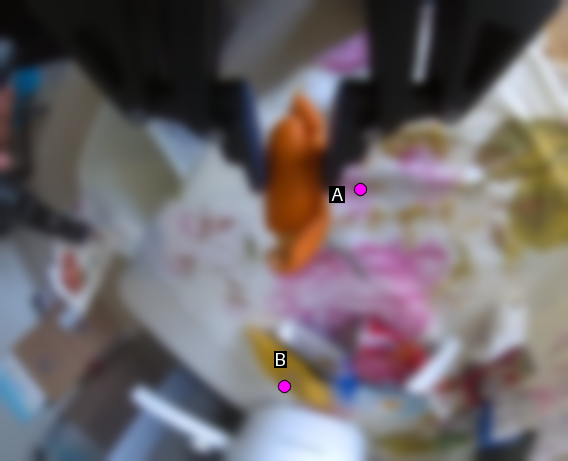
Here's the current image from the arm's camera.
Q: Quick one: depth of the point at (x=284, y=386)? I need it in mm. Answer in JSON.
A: {"result_mm": 263}
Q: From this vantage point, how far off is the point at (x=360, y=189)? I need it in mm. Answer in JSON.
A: {"result_mm": 189}
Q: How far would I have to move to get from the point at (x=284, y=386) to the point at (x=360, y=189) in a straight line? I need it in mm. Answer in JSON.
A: {"result_mm": 231}
